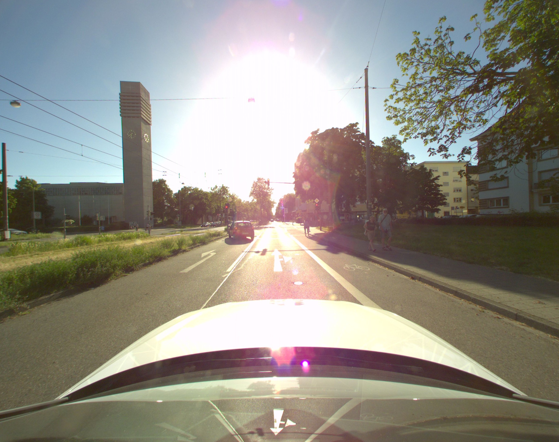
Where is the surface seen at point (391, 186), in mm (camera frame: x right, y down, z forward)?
(16007, -4846, 30895)

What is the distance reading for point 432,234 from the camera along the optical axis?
13994 millimetres

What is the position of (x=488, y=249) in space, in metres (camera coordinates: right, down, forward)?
(7.15, 1.02, 7.30)

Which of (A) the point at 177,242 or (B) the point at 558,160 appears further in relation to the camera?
(B) the point at 558,160

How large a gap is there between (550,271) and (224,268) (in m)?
8.31

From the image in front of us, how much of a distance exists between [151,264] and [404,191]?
25.5 meters

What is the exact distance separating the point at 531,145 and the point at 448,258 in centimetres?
360

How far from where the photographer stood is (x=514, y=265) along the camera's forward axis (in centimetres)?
547

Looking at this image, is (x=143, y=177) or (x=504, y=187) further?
(x=143, y=177)

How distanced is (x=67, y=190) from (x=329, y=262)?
95.1 m

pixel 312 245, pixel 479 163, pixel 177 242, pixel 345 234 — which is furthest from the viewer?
pixel 345 234

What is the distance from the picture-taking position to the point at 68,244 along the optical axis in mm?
12665

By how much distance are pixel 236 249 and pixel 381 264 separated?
7100 mm

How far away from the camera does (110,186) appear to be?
6944 cm

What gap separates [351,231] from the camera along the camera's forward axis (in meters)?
19.0

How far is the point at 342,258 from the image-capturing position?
8.34m

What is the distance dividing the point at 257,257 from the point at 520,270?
7.74m

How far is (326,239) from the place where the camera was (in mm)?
14692

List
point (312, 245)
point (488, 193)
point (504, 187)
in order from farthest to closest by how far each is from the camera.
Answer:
1. point (488, 193)
2. point (504, 187)
3. point (312, 245)

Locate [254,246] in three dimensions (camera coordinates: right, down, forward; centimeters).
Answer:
(-168, 152, 1219)

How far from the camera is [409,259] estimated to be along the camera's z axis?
273 inches

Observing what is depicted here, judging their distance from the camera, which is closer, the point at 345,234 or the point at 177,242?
the point at 177,242

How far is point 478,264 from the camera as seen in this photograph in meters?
5.88
